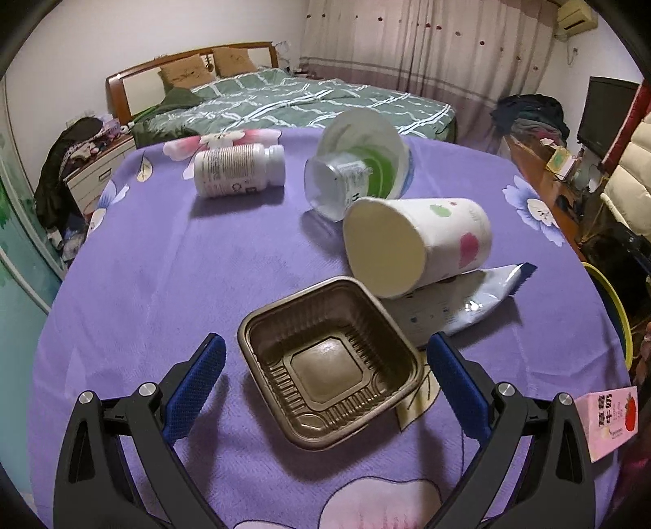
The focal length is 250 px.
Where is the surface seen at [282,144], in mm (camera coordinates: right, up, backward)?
(-50, 154, -281)

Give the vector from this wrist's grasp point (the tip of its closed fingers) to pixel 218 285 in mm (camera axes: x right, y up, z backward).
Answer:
(-69, 23, -27)

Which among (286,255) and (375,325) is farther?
(286,255)

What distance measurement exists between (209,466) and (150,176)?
1.064 ft

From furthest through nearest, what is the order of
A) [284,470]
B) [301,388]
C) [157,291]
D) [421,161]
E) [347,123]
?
[421,161]
[347,123]
[157,291]
[301,388]
[284,470]

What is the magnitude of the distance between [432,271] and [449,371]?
4.8 cm

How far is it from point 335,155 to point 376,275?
0.100 metres

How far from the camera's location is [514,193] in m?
0.271

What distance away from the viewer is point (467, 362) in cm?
7.9

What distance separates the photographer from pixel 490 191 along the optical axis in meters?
0.265

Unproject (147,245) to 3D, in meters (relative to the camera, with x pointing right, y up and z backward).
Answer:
(-0.153, 0.020, -0.178)

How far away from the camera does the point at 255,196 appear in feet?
0.737

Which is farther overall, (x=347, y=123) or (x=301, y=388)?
(x=347, y=123)

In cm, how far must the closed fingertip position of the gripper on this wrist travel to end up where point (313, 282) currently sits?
4.2

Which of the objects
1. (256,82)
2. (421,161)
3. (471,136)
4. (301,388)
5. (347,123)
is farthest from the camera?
(471,136)

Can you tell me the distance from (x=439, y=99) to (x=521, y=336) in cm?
297.5

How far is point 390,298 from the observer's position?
131mm

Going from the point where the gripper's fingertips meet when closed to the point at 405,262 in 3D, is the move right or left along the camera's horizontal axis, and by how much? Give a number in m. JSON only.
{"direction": "right", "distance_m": 0.040}

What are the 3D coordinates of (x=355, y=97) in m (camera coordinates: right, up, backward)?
(0.209, 1.083, -1.312)

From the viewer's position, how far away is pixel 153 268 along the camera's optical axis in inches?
6.39

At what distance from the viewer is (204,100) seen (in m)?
1.319

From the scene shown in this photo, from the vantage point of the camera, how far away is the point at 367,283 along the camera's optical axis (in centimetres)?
15.1

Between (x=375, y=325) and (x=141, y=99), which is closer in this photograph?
(x=375, y=325)

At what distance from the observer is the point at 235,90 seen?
154.6 centimetres

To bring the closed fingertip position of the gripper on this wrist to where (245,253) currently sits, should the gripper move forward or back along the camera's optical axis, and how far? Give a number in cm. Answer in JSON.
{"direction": "forward", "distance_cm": 4.7}

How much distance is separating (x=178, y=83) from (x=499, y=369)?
90.34 inches

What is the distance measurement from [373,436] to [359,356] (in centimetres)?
4.5
